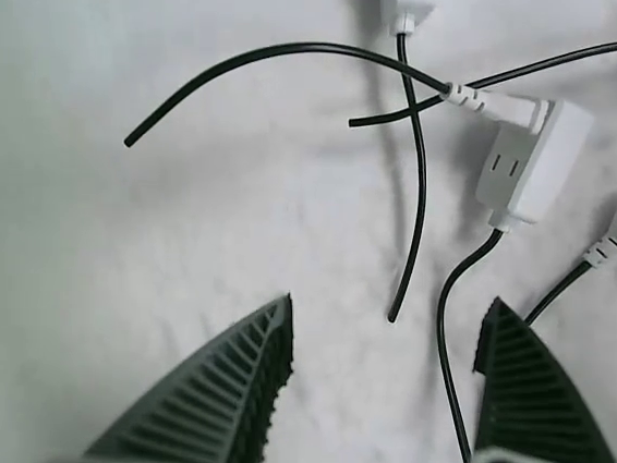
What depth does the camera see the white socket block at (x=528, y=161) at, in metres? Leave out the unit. 0.191
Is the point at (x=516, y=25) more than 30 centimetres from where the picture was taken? no
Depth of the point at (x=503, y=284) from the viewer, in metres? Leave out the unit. 0.215
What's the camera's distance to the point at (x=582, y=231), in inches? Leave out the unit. 8.1
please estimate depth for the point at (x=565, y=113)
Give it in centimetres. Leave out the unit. 18.6
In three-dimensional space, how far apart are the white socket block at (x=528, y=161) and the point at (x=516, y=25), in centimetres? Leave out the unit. 5.2
